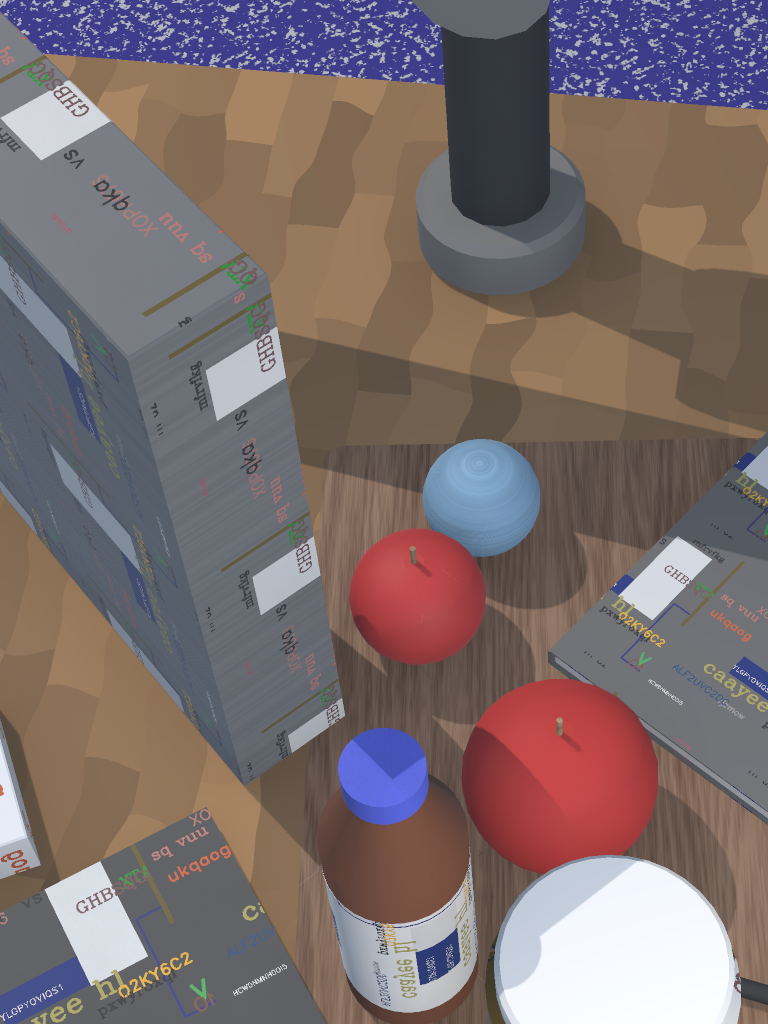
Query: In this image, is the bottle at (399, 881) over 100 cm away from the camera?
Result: no
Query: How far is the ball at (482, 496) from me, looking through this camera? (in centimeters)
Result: 88.9 cm
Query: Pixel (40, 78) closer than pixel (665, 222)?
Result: yes
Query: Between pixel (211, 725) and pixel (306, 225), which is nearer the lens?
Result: pixel (211, 725)
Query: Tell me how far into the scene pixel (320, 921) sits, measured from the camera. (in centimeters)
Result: 83.2 cm
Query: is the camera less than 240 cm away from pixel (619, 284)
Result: yes
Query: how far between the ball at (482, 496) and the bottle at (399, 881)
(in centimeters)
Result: 23.3 cm
